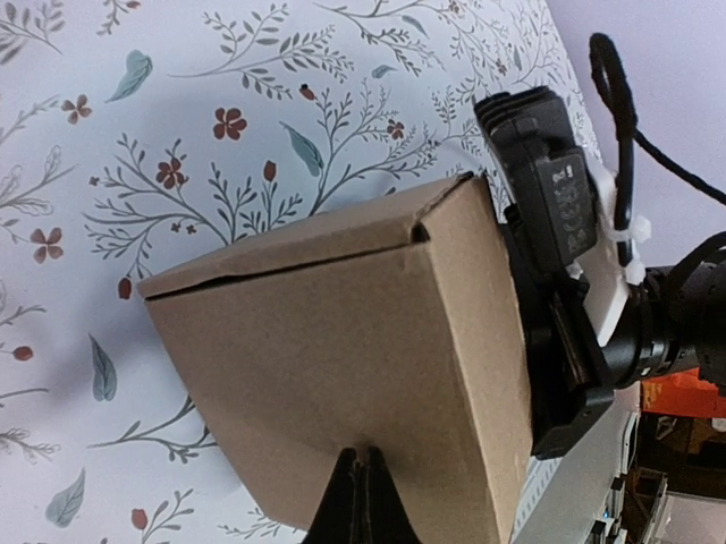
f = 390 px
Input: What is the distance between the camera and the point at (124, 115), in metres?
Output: 0.130
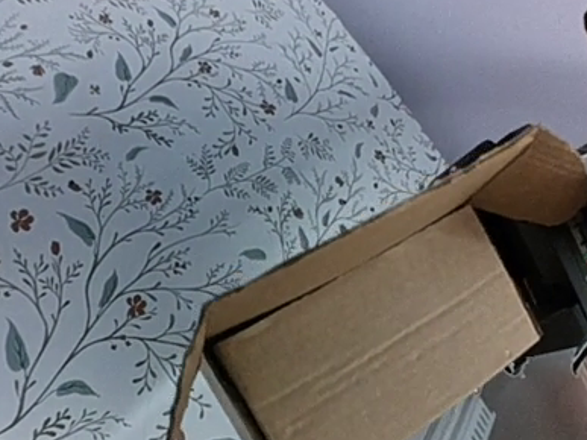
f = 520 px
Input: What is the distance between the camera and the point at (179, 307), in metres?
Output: 0.354
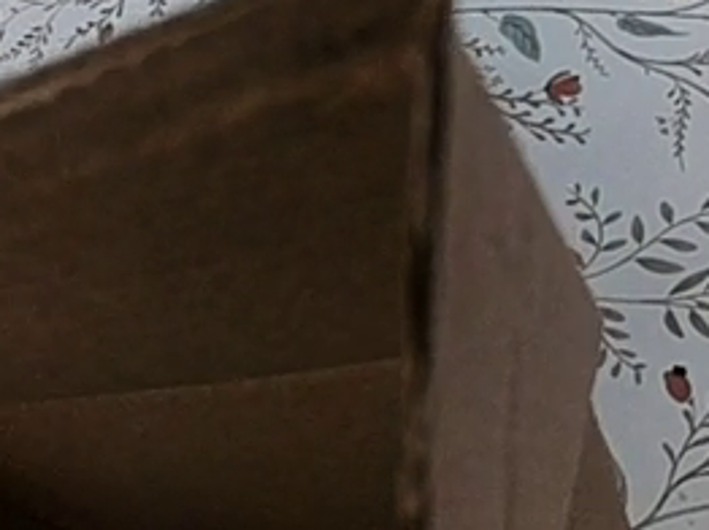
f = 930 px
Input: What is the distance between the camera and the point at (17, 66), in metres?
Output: 0.389
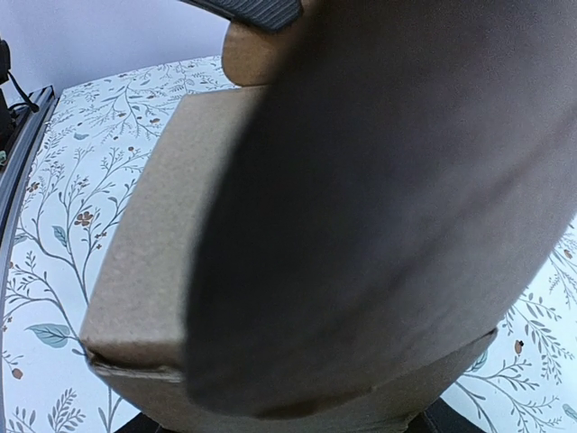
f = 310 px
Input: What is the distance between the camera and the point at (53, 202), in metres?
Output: 0.203
